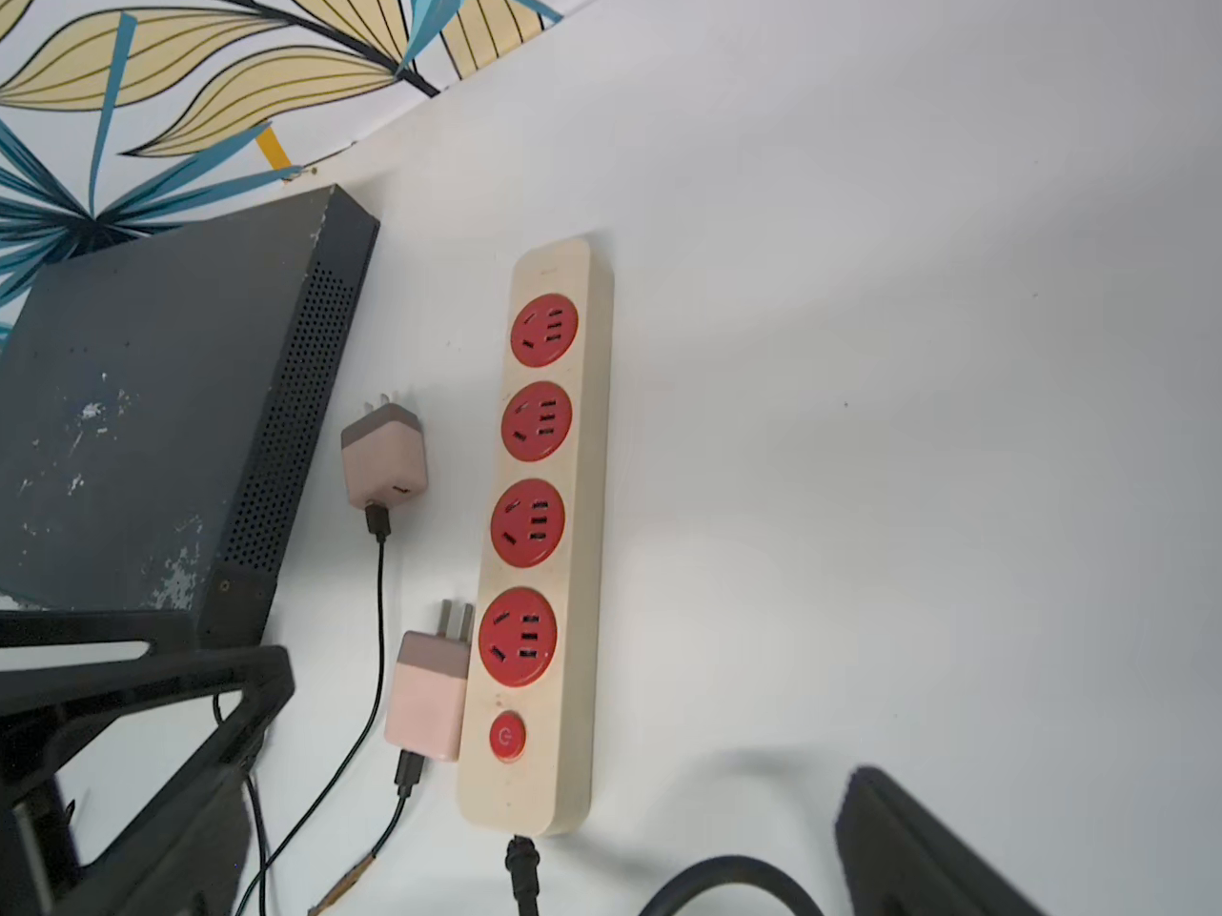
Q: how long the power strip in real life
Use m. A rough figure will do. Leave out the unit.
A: 0.25
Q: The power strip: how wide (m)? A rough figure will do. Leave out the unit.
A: 0.05
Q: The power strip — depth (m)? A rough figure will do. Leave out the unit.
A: 0.25
